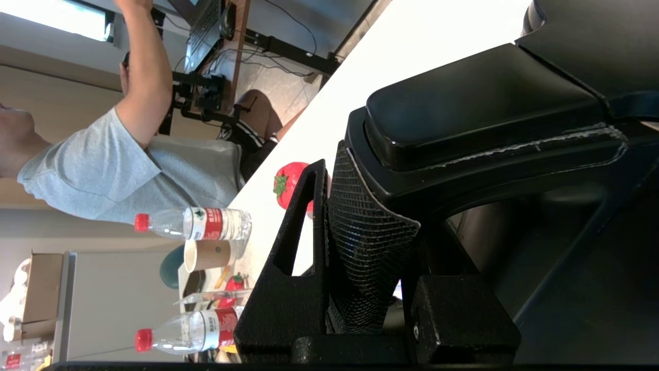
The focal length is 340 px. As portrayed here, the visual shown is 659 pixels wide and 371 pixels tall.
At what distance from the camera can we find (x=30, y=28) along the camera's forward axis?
259.5cm

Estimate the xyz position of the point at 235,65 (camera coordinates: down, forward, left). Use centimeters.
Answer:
(-39.9, 105.3, 29.9)

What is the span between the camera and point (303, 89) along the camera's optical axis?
200.1 cm

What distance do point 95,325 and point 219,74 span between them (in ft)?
4.837

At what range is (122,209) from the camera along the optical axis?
0.909 meters

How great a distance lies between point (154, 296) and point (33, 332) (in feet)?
1.765

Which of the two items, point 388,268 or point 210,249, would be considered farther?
point 210,249

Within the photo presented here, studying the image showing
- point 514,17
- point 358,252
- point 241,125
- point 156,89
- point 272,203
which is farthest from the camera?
point 241,125

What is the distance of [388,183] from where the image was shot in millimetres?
79

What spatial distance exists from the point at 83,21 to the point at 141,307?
297.2 centimetres

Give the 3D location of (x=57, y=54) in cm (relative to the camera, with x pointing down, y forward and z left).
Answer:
(-109.4, 263.0, 217.8)

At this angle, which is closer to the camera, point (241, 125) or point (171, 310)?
point (241, 125)

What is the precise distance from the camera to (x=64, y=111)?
7.986 feet

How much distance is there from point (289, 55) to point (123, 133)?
79.2cm

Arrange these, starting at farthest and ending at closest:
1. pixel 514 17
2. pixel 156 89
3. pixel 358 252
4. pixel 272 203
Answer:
pixel 156 89, pixel 272 203, pixel 514 17, pixel 358 252

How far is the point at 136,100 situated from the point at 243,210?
0.375 m

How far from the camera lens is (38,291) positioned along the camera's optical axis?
1621 millimetres

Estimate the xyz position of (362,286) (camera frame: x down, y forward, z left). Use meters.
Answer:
(0.029, 0.103, -0.010)

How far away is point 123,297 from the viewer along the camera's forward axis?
1821 millimetres

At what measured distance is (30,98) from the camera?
92.10 inches

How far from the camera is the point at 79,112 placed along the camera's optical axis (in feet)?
8.193

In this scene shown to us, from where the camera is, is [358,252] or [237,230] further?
[237,230]

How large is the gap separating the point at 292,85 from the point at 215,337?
5.845ft
